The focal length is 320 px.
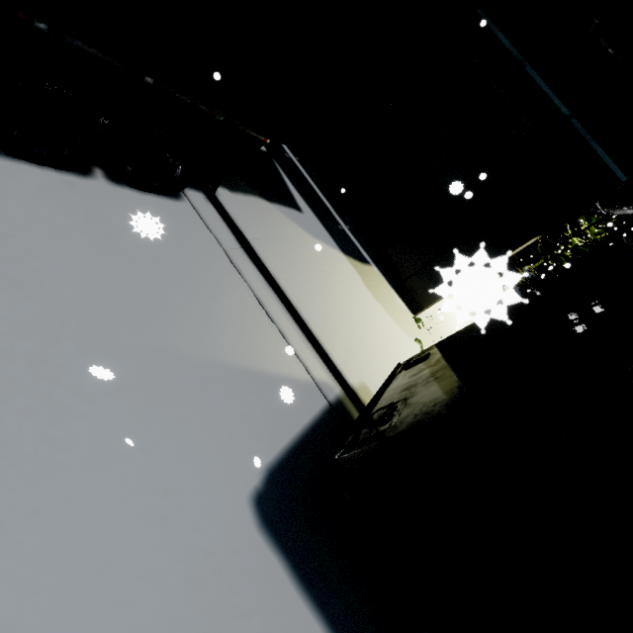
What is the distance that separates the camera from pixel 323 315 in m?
5.76

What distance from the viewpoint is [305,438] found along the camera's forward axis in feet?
14.1

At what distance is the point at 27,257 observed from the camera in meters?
3.21

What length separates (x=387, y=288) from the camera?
8.52 meters

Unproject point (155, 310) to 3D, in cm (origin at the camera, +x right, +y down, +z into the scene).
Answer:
(-196, -8, 386)

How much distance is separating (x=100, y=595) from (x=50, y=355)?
6.49ft

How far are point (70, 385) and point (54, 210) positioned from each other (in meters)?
2.17

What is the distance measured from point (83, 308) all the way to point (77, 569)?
2282 millimetres

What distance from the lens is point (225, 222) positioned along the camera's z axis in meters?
5.62

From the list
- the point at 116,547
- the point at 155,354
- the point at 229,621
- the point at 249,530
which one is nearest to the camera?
the point at 116,547

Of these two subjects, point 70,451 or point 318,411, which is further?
point 318,411

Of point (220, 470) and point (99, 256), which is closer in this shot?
point (220, 470)

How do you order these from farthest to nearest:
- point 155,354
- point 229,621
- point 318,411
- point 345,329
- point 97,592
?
point 345,329, point 318,411, point 155,354, point 229,621, point 97,592

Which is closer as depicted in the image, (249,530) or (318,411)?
(249,530)

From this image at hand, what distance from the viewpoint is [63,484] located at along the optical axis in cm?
249

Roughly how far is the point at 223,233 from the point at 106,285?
223 cm

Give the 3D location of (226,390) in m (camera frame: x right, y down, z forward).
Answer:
(-1.12, 0.91, 3.92)

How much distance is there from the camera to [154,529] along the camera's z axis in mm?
2723

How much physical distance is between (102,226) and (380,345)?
508cm

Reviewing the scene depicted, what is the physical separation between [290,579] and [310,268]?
4.78m

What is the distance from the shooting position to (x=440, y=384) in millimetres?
2844

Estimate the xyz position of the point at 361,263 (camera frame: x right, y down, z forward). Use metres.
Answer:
(1.17, -1.38, 8.25)

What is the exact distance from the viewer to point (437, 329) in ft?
30.9
